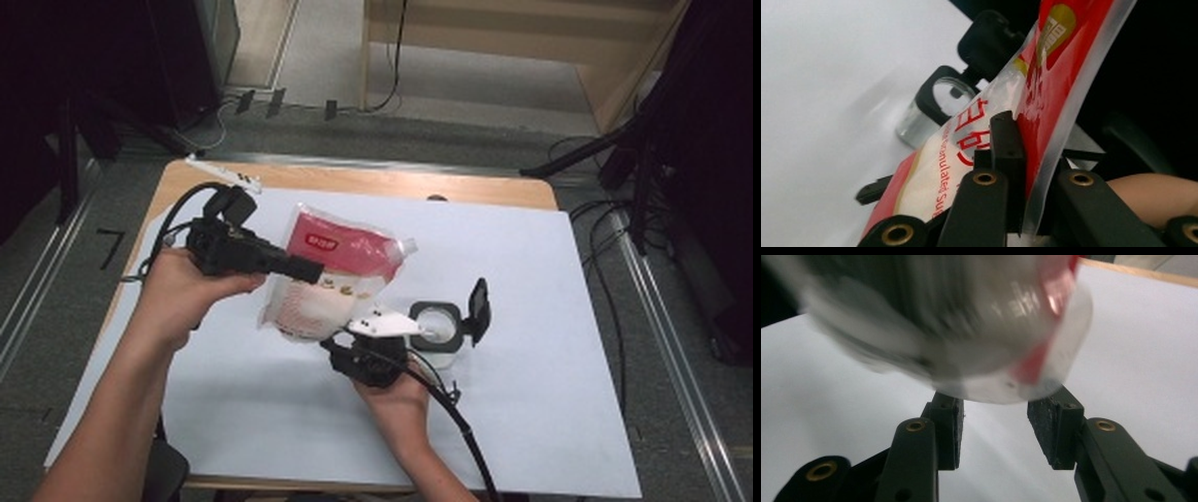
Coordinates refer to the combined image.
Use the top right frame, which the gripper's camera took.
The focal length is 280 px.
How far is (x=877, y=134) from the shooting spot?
327 millimetres

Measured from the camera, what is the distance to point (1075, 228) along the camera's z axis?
2.46 inches

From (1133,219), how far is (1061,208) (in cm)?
1.7

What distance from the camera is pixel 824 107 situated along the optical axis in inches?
12.14

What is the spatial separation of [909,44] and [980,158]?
0.372 meters

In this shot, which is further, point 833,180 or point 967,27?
point 967,27

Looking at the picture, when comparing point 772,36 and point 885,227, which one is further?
point 772,36

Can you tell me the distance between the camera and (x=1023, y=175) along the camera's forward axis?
8.5 centimetres

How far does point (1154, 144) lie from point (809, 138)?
22.14 inches

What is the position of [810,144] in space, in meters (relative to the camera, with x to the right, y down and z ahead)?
(-0.170, 0.021, 0.282)

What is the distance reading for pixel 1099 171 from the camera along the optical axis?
544mm

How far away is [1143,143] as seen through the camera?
503 mm

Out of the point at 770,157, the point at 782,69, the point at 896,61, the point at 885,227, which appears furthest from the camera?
the point at 896,61

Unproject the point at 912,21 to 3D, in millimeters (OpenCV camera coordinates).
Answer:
(-107, -166, 459)

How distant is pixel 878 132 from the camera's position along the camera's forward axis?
328 millimetres

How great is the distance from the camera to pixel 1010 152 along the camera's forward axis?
0.285 feet

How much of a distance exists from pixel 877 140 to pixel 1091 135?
4.310 feet
